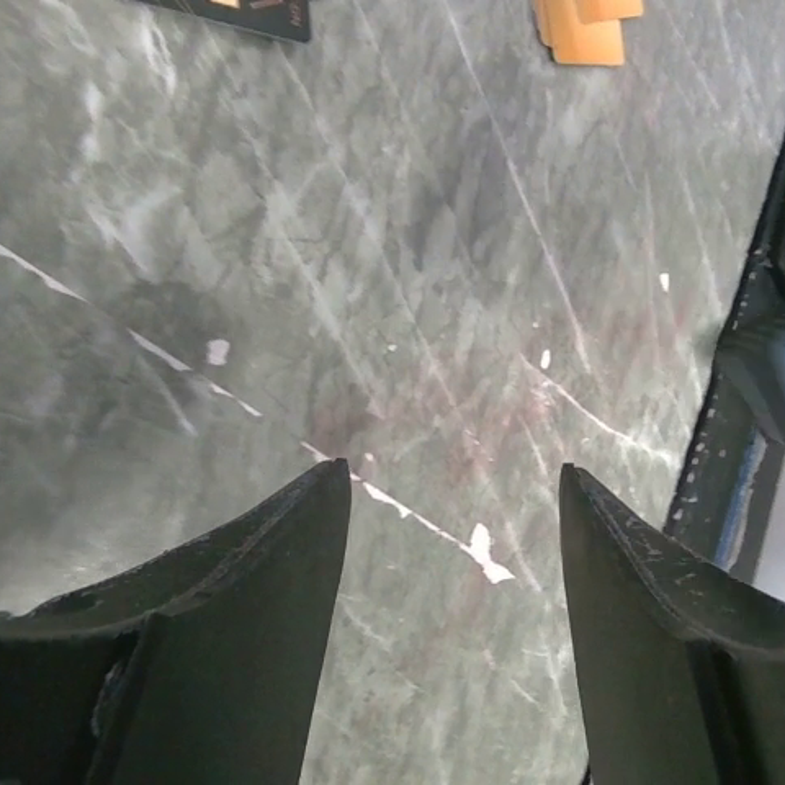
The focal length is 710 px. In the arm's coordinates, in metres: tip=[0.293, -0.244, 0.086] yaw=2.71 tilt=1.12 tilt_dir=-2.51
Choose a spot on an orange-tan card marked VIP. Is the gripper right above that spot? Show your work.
Orange-tan card marked VIP: pixel (586, 44)
Where the gripper would land: (272, 458)
Gap right in the picture: about 0.139 m
Gap up in the picture: about 0.171 m
Picture right, in the arm's axes = (cos(yaw), sin(yaw)) = (cos(2.71), sin(2.71)) = (-0.908, 0.418)
Picture up, in the arm's axes = (-sin(yaw), cos(yaw)) = (-0.418, -0.908)
Move = gap right * picture right + gap up * picture up = 0.139 * (-0.908, 0.418) + 0.171 * (-0.418, -0.908) = (-0.198, -0.097) m
Goal = tip + move = (0.293, -0.244) + (-0.198, -0.097) = (0.095, -0.341) m
Length of the move = sqrt((-0.198)^2 + (-0.097)^2) = 0.220 m
Lined up (within 0.02 m)? 0.220 >= 0.02, so no
